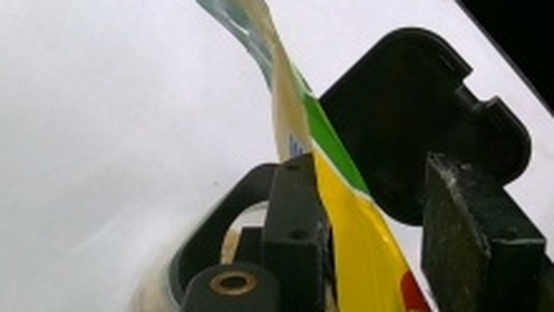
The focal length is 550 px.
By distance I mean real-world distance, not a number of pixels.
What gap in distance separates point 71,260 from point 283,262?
210mm

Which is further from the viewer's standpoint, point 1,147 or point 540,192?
point 540,192

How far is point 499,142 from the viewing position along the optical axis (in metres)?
0.20

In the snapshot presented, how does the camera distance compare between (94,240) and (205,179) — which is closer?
(94,240)

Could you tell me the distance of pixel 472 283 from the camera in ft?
0.26

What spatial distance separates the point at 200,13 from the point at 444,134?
0.652 feet

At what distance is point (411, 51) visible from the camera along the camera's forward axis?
19.6 centimetres

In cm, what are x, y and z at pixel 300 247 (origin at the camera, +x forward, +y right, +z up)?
(8.0, 0.4, -1.4)

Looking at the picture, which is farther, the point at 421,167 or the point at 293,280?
the point at 421,167

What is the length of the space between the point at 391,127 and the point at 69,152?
0.537 ft

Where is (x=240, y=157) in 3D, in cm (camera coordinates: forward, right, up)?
(32.4, -2.1, -0.1)

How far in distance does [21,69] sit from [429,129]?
206 millimetres

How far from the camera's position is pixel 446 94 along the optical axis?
197mm

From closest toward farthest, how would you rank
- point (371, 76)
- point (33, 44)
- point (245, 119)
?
1. point (371, 76)
2. point (33, 44)
3. point (245, 119)

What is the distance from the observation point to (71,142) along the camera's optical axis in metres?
0.28

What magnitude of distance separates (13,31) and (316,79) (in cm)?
17.8

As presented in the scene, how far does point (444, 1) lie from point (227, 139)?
10.06 inches

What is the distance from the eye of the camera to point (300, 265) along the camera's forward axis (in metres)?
0.08

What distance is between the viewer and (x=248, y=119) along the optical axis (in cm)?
33.6

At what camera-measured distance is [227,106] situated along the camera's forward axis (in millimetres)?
333

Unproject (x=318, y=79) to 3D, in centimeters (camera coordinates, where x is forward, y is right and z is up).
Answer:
(37.2, 2.9, 5.1)

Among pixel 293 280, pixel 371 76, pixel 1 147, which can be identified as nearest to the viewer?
pixel 293 280

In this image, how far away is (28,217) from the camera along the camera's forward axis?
0.864ft
